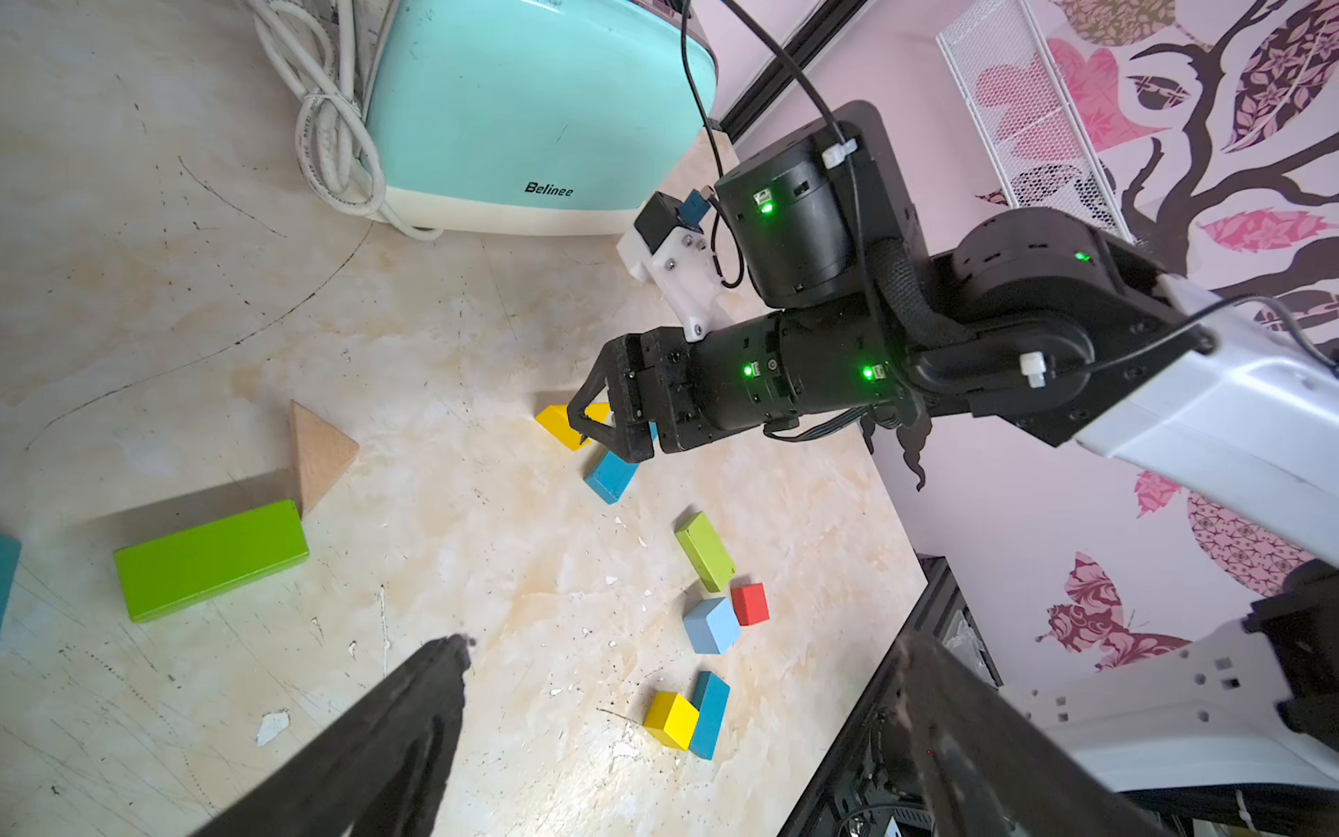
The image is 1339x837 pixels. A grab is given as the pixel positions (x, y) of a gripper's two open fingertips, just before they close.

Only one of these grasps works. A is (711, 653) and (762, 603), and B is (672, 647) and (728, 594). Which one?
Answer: B

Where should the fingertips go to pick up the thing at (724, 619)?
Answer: [[694, 673], [713, 582]]

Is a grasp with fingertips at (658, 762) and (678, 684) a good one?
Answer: Yes

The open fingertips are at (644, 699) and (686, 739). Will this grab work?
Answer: Yes

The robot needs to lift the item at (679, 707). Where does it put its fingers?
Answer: [[637, 688], [689, 753]]

